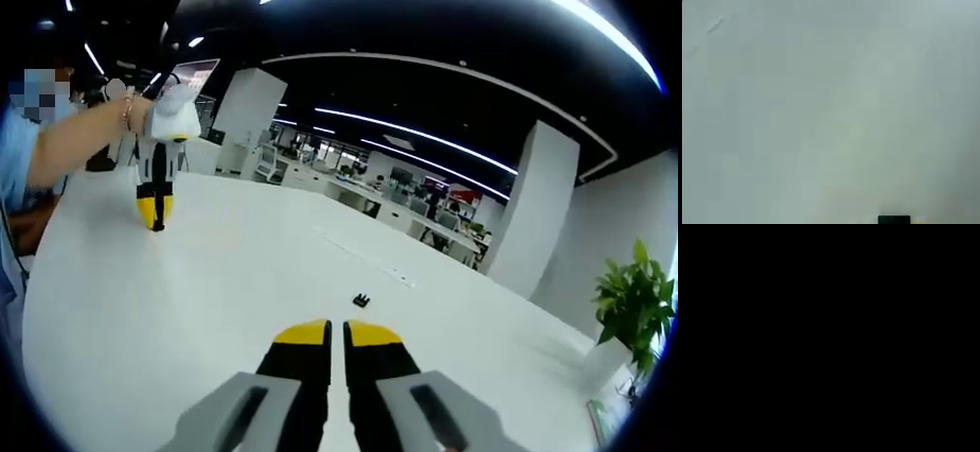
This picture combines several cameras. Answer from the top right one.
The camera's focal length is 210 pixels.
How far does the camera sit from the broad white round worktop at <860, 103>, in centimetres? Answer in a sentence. The picture puts the broad white round worktop at <860, 103> at a depth of 15.6 cm.
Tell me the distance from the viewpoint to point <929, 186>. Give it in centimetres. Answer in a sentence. Point <929, 186> appears at a camera distance of 11.5 cm.
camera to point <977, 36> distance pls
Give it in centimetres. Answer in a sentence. In this image, the depth of point <977, 36> is roughly 16.5 cm.
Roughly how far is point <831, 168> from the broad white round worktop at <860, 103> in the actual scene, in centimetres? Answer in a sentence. The vector from point <831, 168> to the broad white round worktop at <860, 103> has a length of 5.3 cm.
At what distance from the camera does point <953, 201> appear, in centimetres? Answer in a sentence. From the lens, point <953, 201> is about 10.6 cm away.
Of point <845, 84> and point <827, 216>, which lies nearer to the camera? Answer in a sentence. Between point <827, 216> and point <845, 84>, the nearer to the camera turns out to be point <827, 216>.
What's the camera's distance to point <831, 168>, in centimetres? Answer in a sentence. The camera sees point <831, 168> at a depth of 13.8 cm.
